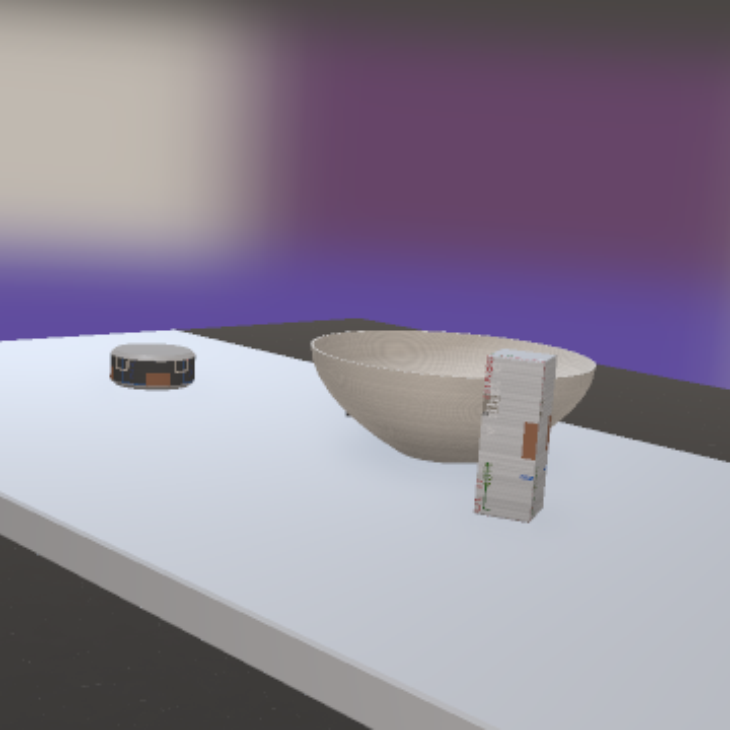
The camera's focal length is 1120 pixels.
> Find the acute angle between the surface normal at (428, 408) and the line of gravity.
Roughly 59 deg.
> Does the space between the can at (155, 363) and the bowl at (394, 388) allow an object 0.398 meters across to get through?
No.
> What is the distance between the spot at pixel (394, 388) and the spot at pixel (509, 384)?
Roughly 0.113 meters.
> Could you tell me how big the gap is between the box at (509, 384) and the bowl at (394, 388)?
Roughly 0.024 meters.
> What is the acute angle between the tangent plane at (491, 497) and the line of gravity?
Roughly 0 deg.
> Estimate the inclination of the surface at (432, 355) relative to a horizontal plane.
Roughly 63 deg.
